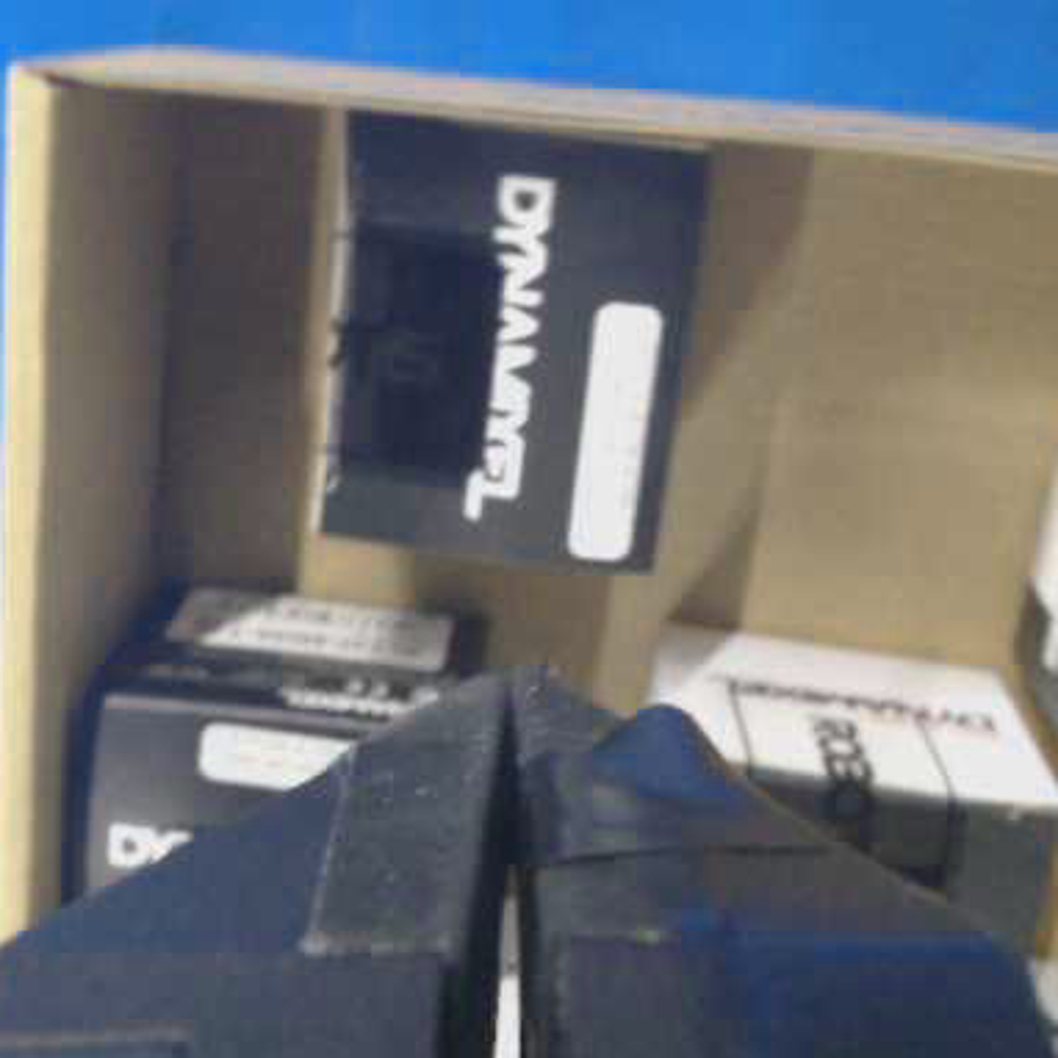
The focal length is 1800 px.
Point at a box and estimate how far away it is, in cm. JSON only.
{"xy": [513, 344], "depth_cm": 23.9}
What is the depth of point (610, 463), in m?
0.244
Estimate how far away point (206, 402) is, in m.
0.297
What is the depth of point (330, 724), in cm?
26.1
